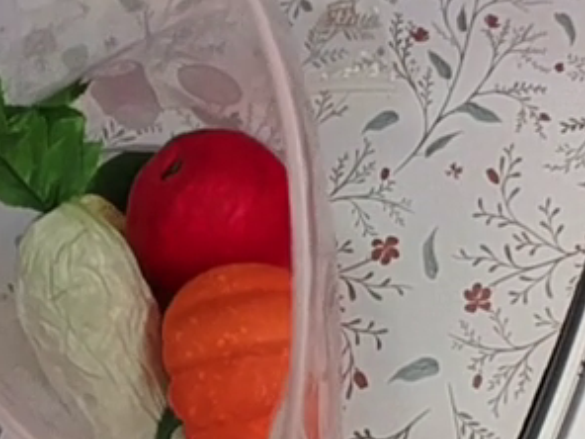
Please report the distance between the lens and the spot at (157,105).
41.9 cm
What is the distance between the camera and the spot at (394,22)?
44.5 cm
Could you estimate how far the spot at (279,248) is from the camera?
26.9 cm
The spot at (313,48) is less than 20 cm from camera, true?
no
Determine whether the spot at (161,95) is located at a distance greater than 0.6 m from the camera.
no
